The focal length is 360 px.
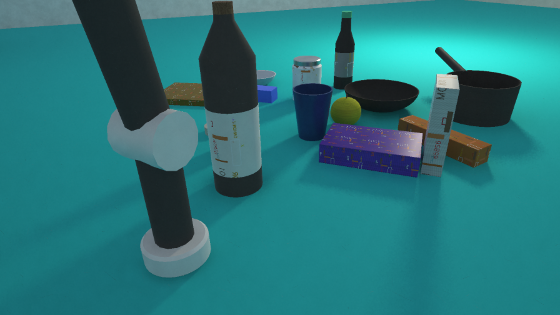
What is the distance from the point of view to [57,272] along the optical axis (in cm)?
48.2

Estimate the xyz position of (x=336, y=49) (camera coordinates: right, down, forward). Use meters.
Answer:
(0.175, -0.335, 1.115)

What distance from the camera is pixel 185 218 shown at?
462 millimetres

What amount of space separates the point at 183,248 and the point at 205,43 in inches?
11.67

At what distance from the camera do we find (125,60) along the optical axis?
34.3 centimetres

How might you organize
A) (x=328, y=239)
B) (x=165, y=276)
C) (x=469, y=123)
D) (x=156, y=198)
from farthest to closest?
(x=469, y=123) > (x=328, y=239) > (x=165, y=276) > (x=156, y=198)

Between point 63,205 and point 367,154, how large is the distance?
550mm

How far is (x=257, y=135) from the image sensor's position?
606 millimetres

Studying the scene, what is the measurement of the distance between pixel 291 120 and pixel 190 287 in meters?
0.569

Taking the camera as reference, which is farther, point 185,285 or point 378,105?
point 378,105

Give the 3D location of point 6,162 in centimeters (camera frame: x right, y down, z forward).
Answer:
(-58.1, 1.1, 76.7)

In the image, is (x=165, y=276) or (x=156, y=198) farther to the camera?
(x=165, y=276)

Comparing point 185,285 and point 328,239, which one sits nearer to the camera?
point 185,285

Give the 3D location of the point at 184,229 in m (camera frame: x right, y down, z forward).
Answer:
(-0.123, 0.092, 0.463)

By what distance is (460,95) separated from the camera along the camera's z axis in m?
0.866

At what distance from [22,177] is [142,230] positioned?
34.2 centimetres

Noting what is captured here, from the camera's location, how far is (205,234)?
19.34 inches

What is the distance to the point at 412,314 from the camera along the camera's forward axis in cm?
41.1

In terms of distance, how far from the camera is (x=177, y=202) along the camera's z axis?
442mm

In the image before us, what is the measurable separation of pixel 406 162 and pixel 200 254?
40.6 centimetres

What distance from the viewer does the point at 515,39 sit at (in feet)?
6.005

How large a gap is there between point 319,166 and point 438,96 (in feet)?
0.821

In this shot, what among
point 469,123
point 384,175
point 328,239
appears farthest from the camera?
point 469,123
